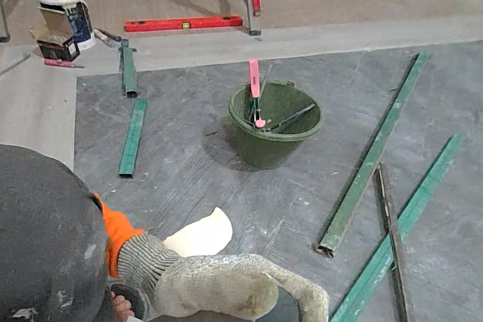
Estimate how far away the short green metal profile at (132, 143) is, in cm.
87.6
